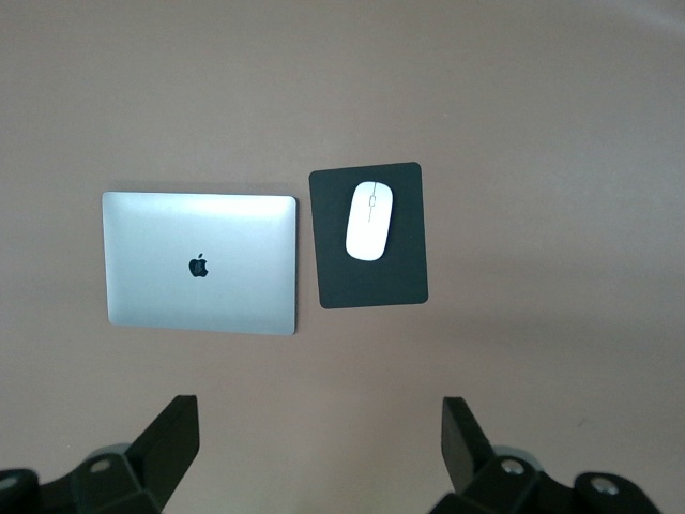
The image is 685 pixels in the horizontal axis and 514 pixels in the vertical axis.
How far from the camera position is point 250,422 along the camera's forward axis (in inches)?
26.50

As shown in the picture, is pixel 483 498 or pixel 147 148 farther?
pixel 147 148

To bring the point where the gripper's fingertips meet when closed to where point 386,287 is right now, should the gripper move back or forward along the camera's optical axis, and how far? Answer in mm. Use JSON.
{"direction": "forward", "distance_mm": 461}

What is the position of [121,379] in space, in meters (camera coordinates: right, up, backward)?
(-0.371, -0.195, -0.681)

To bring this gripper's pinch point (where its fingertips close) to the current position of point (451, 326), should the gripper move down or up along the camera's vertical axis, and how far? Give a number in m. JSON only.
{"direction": "down", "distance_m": 0.035}

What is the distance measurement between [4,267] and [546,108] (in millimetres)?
870

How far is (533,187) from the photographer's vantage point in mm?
589

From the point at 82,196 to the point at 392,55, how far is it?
516mm

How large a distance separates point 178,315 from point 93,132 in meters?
0.308

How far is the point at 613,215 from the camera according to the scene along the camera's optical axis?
585mm

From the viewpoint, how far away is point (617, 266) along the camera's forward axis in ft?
1.949

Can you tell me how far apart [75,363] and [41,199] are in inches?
10.68

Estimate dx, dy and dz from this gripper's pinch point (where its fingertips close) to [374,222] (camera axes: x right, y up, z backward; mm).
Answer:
(51, 118, -429)

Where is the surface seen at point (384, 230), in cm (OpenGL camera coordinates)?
(5.6, 4.4, -59.7)

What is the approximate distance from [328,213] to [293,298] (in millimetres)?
138

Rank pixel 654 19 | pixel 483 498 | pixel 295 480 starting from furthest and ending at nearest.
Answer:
1. pixel 295 480
2. pixel 654 19
3. pixel 483 498

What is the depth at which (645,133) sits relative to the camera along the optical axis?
1.861 feet

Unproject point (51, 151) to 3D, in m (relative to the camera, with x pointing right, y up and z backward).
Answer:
(-0.456, 0.171, -0.638)

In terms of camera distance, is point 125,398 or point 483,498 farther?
point 125,398

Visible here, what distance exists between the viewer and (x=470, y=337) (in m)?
0.626

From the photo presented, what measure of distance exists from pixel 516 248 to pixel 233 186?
428 millimetres

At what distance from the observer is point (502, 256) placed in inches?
23.84

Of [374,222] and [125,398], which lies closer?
[374,222]

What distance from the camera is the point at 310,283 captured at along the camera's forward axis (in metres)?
0.634

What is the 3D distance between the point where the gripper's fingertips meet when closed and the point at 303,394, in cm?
52.0

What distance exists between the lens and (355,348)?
0.642 meters

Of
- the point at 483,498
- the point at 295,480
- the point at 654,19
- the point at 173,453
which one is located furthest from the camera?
the point at 295,480
